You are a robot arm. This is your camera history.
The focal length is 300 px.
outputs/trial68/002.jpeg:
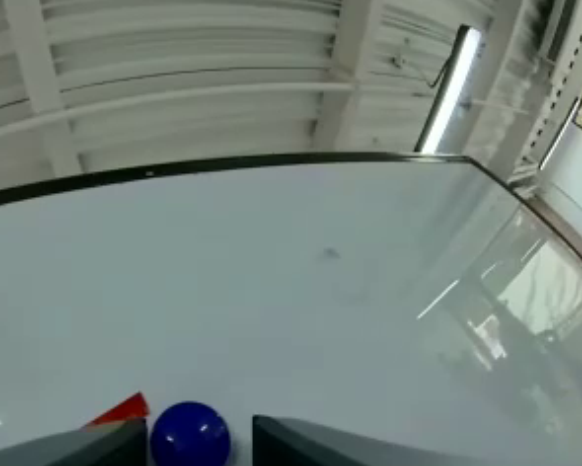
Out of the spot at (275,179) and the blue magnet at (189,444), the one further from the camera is the spot at (275,179).
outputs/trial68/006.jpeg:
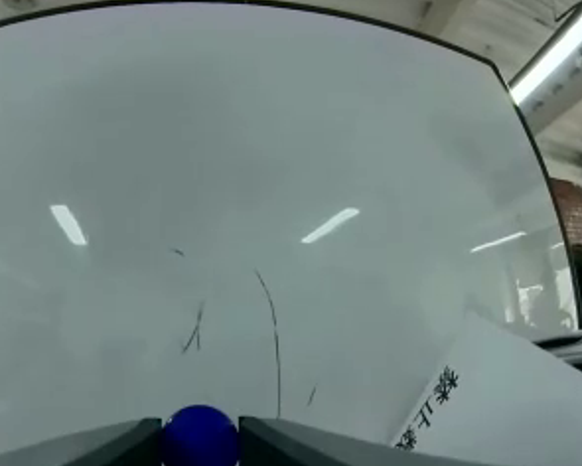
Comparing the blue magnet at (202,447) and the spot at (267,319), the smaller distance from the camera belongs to the blue magnet at (202,447).
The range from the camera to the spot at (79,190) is 9.8 in.
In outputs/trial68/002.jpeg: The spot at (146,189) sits 7.7 in from the camera.
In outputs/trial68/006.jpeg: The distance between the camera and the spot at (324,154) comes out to 14.0 in.
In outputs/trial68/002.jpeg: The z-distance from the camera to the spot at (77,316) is 4.4 in.
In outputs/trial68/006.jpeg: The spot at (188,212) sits 11.0 in from the camera.
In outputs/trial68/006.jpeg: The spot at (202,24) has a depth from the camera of 15.0 in.
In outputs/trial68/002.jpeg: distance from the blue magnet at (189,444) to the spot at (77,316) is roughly 3.2 in
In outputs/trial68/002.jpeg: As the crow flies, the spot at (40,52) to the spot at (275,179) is 45.1 in.
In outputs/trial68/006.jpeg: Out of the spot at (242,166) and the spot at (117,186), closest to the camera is the spot at (117,186).
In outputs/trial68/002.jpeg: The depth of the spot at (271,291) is 5.7 in.
